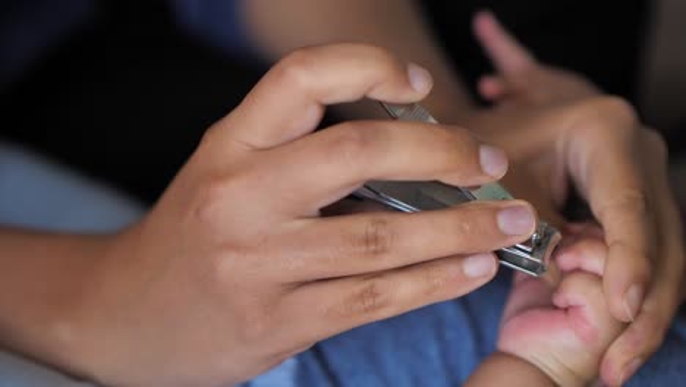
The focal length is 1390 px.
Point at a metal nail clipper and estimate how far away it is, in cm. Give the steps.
Position in the image: (456, 195)
Endpoints: (381, 103), (548, 260)
Size in the image = √((548 - 381)² + (260 - 103)²) = 229 px
True size ≈ 6.9 cm
Depth = focal length × true size / size in the image = 1390 × 6.9 / 229 = 41.9 cm
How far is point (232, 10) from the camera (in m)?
0.603
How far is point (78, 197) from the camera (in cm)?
55.8
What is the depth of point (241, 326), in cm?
42.5
